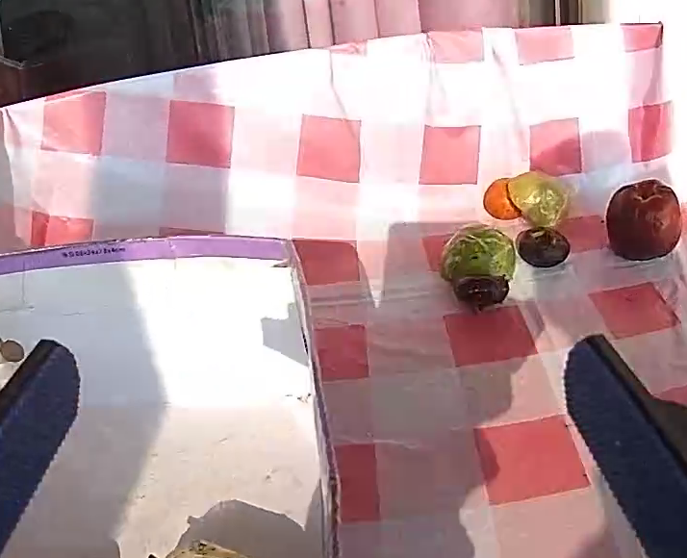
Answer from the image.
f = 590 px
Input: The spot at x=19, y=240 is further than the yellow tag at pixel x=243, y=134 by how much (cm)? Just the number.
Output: no yellow tag visible
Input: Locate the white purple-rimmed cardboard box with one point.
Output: x=134, y=258
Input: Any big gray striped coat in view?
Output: no
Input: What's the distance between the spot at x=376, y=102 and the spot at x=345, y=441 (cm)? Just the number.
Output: 28.5
